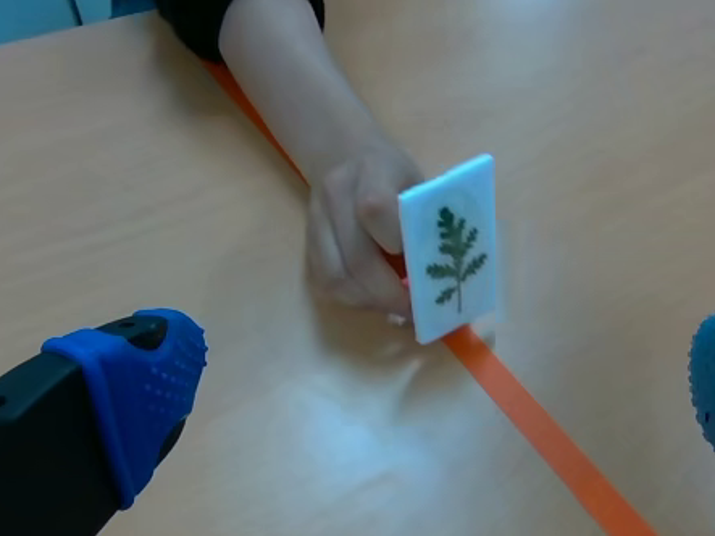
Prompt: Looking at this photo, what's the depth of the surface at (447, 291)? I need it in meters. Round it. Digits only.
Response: 0.32

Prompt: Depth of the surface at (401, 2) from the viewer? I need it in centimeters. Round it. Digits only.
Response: 59

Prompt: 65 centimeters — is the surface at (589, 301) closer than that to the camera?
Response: Yes.

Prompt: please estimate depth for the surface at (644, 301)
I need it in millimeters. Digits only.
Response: 378

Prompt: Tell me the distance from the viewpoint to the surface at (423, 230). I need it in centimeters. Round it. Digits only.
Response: 29

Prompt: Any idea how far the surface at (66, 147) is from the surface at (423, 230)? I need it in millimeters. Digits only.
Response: 294

